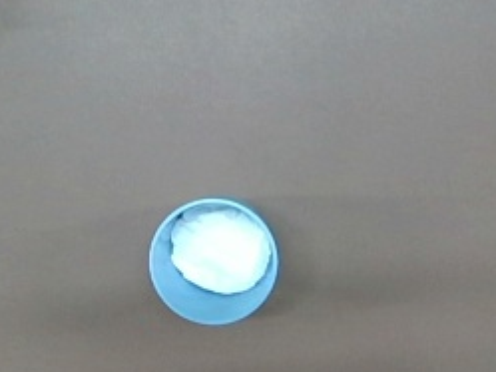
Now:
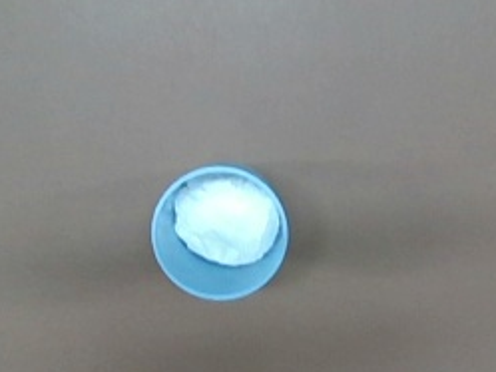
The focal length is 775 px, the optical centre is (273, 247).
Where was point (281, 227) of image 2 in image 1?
[272, 257]
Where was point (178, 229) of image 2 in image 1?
[174, 259]
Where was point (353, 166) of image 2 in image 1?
[341, 199]
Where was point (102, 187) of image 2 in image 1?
[103, 220]
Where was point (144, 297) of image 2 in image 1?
[142, 325]
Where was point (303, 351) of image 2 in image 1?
out of view
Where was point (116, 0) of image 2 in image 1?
[118, 45]
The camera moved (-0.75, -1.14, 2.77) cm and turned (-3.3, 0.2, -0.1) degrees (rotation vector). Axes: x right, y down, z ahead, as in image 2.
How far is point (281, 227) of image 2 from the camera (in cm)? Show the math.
Same point in image 1: (272, 257)
Lens distortion: small
Corrected for the turn = (272, 257) rotated by (3.3, -0.2, 0.1) degrees = (269, 212)
Parallax in y = 212 - 227 = -15 px
Pixels from centre = 212 - 247 = -35 px
Depth = (focal length * move down - pixels from centre * move ahead) / parallax = (775 * (-1.14) - (-35) * 2.77) / (-15) = (-883.5 - (-96.95)) / (-15) = -786.55 / (-15) = 52.4 cm
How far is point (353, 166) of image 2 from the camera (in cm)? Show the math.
Same point in image 1: (341, 199)
Lens distortion: small
Corrected for the turn = (341, 199) rotated by (3.3, -0.2, 0.1) degrees = (339, 154)
Parallax in x = 339 - 353 = -14 px
Pixels from centre = 339 - 273 = 66 px
Depth = (focal length * move right - pixels from centre * move ahead) / parallax = (775 * (-0.75) - 66 * 2.77) / (-14) = (-581.25 - 182.82) / (-14) = -764.07 / (-14) = 54.6 cm
